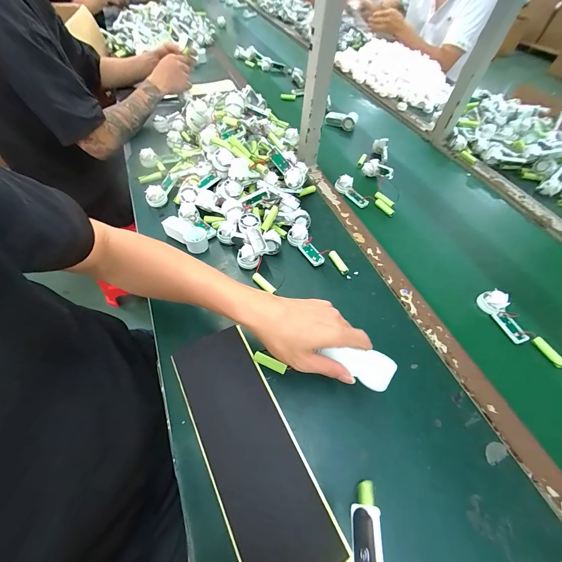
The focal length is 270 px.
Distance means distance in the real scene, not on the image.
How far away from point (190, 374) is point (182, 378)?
11mm

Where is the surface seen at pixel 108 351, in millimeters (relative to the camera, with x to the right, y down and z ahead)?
(-215, 88, 337)

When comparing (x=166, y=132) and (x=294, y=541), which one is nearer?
(x=294, y=541)

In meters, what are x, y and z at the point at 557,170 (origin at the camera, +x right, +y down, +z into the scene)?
(0.665, -0.267, 0.651)

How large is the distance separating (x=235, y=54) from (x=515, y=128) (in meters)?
1.29

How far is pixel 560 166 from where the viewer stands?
2.134ft

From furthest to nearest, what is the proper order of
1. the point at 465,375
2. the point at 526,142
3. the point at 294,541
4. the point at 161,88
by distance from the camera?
1. the point at 161,88
2. the point at 526,142
3. the point at 465,375
4. the point at 294,541

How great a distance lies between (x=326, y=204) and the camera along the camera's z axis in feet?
2.08

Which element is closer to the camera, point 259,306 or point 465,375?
point 259,306

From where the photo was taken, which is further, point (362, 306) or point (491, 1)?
point (491, 1)

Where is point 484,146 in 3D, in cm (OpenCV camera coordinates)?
(55.0, -36.4, 73.3)

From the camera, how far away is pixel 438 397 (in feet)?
1.28

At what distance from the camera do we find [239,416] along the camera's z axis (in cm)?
36.1

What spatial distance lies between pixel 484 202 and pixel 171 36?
1530 mm

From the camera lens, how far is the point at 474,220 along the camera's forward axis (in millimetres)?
619

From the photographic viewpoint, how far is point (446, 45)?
1.04m

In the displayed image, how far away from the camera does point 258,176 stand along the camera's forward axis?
55.6cm

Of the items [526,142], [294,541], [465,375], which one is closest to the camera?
[294,541]

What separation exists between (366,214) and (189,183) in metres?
0.40

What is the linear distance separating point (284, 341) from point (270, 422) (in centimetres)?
12.9

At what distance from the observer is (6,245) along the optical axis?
208 millimetres

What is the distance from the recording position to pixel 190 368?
15.39 inches

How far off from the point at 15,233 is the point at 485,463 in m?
0.56
